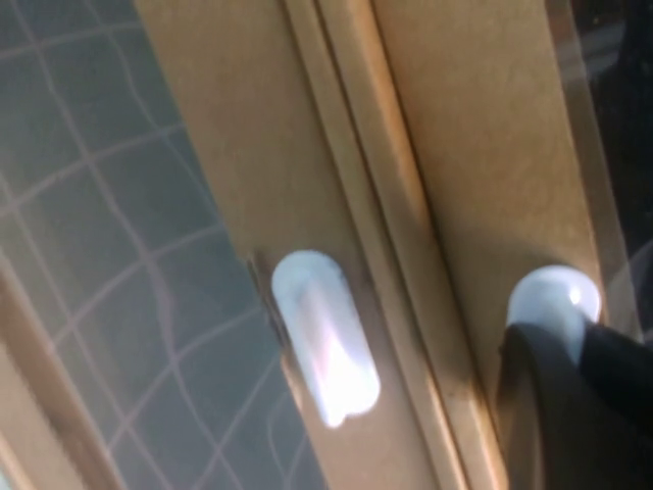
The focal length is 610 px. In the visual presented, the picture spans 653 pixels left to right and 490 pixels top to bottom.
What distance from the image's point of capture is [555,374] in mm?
85

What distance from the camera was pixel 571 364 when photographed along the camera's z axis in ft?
0.29

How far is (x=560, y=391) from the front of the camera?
7.8 cm

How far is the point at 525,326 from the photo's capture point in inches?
4.41

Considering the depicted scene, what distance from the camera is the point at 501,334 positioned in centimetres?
11.7

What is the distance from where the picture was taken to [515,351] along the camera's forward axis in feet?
0.34

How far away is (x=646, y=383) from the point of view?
0.279 feet

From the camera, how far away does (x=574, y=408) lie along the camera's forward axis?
7.3 centimetres

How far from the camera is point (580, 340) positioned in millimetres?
102
